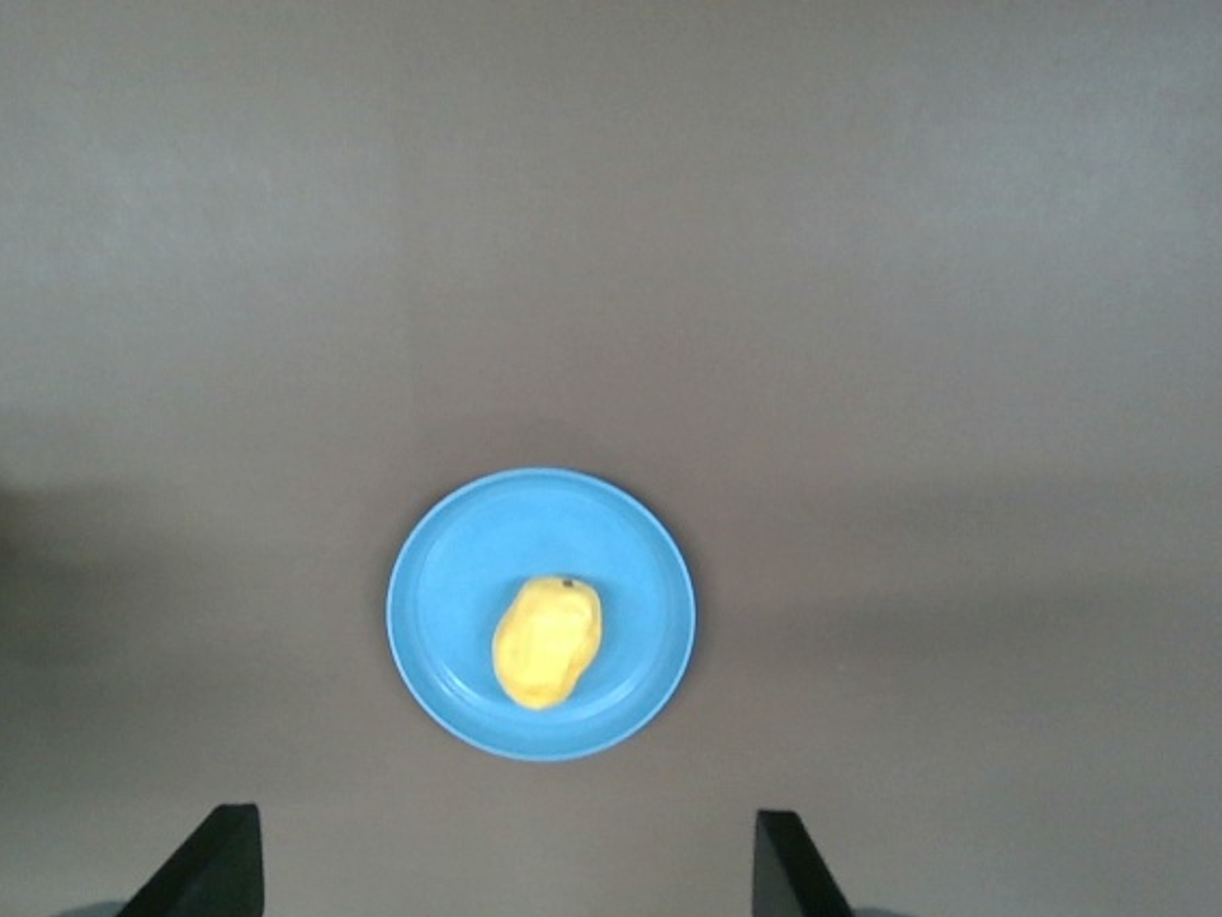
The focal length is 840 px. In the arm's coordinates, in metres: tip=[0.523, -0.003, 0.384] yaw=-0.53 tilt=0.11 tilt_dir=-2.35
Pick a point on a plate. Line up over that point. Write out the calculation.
Plate: at (514, 525)
Spot straight below the gripper: (563, 487)
Offset right in the picture ≈ -0.032 m
Offset up in the picture ≈ -0.025 m
Picture right, in the arm's axes = (cos(yaw), sin(yaw)) = (cos(-0.53), sin(-0.53)) = (0.863, -0.506)
Picture up, in the arm's axes = (-sin(yaw), cos(yaw)) = (0.506, 0.863)
Move = offset right × picture right + offset up × picture up = -0.032 × (0.863, -0.506) + (-0.025) × (0.506, 0.863) = (-0.040, -0.005) m
New position = tip + move = (0.523, -0.003) + (-0.040, -0.005) = (0.483, -0.008) m
Distance to move = √((-0.040)² + (-0.005)²) = 0.040 m
Lined up already (within 0.02 m)? 0.040 ≥ 0.02, so no
